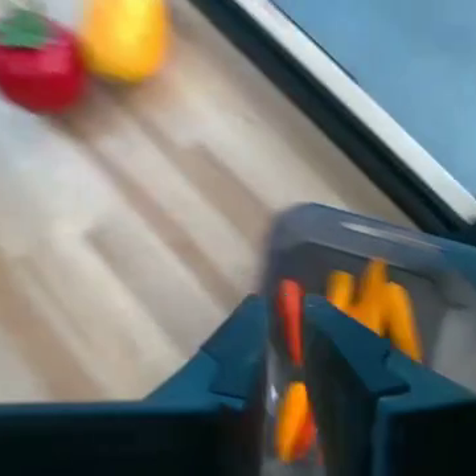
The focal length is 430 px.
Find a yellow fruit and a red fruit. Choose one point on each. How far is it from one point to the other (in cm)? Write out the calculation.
Yellow fruit: at (126, 24), depth: about 28.0 cm
Red fruit: at (35, 64), depth: about 27.4 cm
Offset across the image: about 6.4 cm
Depth offset = 28.0 - 27.4 = 0.6 cm
Distance = sqrt(offset across the image^2 + depth offset^2) = sqrt(6.4^2 + 0.6^2) = 6.4 cm
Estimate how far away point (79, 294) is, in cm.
31.3
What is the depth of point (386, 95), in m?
1.152
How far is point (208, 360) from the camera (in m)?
0.069
